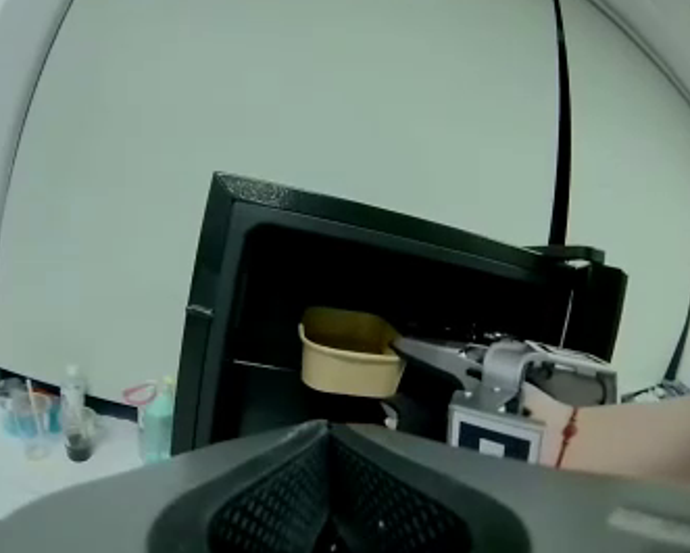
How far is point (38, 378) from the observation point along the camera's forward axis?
65.0 centimetres

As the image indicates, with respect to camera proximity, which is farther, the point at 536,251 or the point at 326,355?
the point at 536,251

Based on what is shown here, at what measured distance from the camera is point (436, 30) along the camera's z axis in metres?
0.880

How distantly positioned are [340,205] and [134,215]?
0.701 metres

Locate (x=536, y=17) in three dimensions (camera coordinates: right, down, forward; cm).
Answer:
(83.3, -107.4, 99.8)

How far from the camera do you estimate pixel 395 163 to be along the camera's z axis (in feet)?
2.867

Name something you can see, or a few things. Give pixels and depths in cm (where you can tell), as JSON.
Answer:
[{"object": "container", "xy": [351, 353], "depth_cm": 29.8}, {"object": "fridge", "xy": [253, 299]}]

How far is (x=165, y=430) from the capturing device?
2.148ft

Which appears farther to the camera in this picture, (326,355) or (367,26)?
(367,26)

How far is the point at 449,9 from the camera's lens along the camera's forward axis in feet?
2.914

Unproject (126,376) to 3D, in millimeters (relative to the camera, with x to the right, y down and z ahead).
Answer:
(-592, 280, 722)

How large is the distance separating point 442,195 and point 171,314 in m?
0.842

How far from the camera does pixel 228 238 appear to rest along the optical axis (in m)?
0.238

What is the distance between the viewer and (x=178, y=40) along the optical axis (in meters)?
0.679

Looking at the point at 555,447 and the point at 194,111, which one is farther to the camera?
the point at 194,111

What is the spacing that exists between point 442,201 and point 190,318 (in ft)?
2.783

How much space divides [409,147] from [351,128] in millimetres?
183

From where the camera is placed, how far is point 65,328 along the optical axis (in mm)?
669
